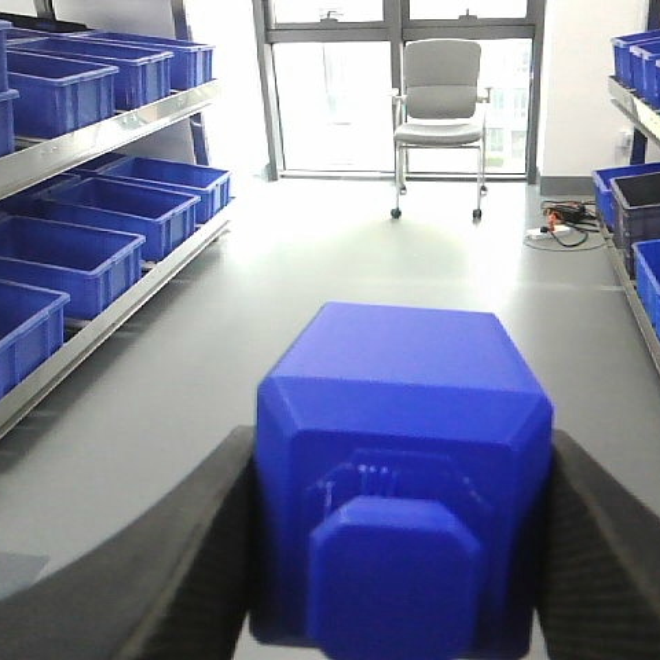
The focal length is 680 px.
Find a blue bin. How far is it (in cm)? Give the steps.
Location: (400, 454)
Endpoints: (257, 477), (543, 491)
Size in the image = √((543 − 257)² + (491 − 477)²) = 286 px
Physical size ≈ 4.2 cm
Distance = focal length × physical size / size in the image = 680 × 4.2 / 286 = 10.0 cm
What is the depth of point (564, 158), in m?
3.911
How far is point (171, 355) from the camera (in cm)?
233.4
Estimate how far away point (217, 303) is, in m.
2.732
